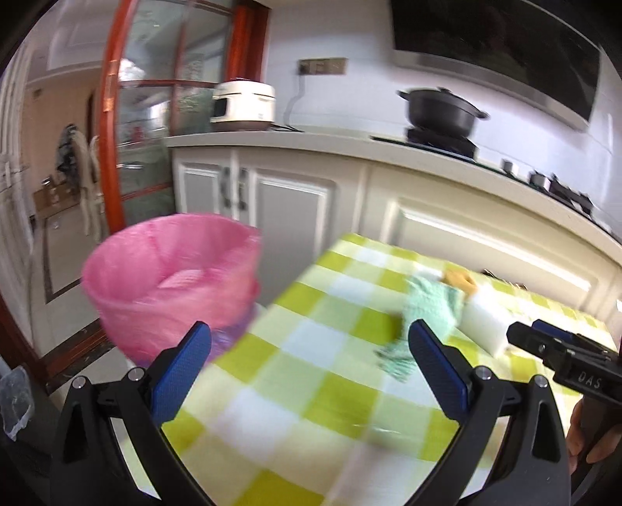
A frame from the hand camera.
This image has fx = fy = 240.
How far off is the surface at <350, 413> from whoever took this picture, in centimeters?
17.6 centimeters
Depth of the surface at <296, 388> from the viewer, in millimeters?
197 millimeters
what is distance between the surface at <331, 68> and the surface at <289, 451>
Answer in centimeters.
127.1 centimeters
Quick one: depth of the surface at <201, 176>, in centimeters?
73.3 centimeters
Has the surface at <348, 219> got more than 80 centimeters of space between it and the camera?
No
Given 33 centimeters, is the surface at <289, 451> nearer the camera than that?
Yes
